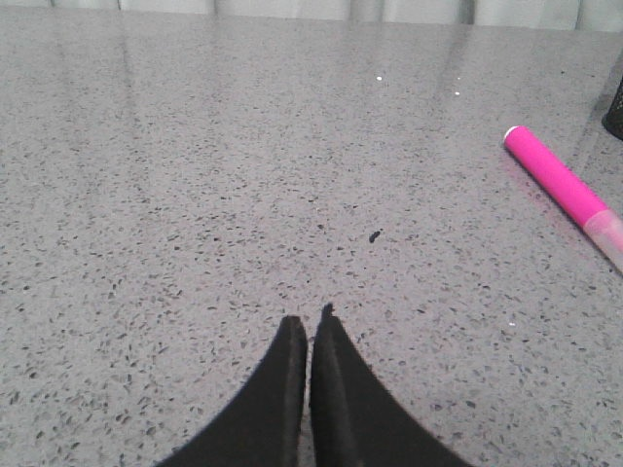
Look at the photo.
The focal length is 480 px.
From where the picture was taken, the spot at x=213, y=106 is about 13.4 in away.
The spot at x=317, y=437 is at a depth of 4.0 in.
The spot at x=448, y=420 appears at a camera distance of 5.9 in.
